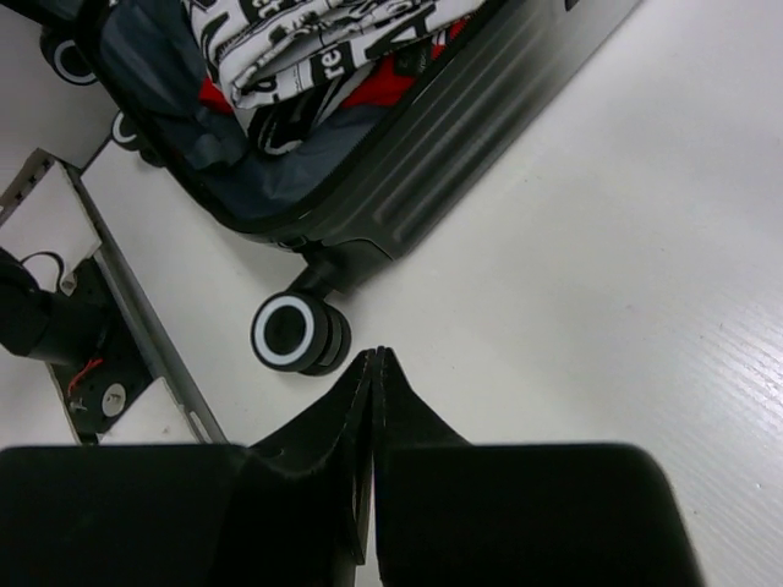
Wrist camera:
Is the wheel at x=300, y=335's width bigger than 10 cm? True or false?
false
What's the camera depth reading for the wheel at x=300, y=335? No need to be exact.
31 cm
